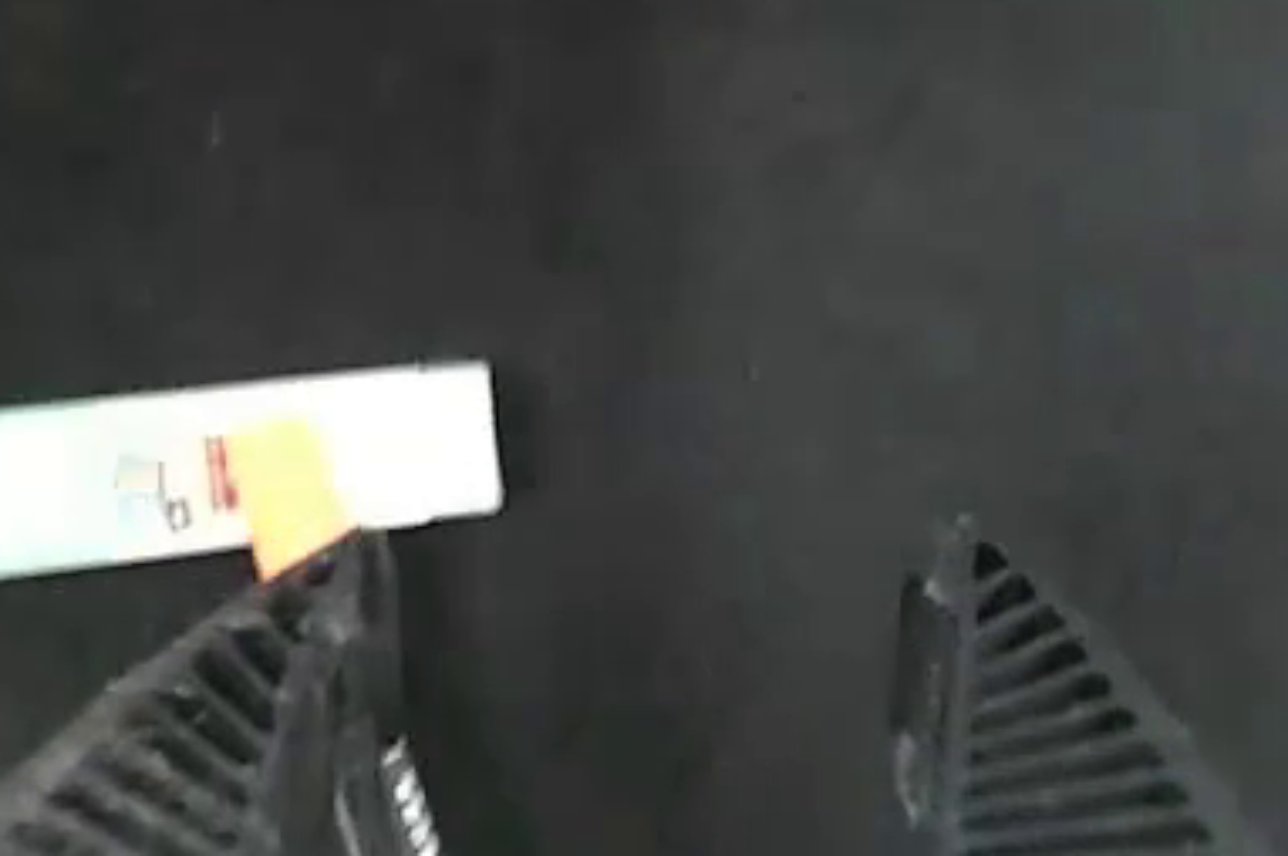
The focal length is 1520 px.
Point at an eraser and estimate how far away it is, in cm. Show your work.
Pixel: (207, 473)
Endpoints: (200, 389), (216, 550)
Apparent size = √((216 − 200)² + (550 − 389)²) = 162 px
Actual size ≈ 1.8 cm
Distance = focal length × actual size ÷ apparent size = 1520 × 1.8 ÷ 162 = 16.9 cm
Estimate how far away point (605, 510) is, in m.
0.182
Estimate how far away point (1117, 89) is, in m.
0.210
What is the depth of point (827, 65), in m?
0.199
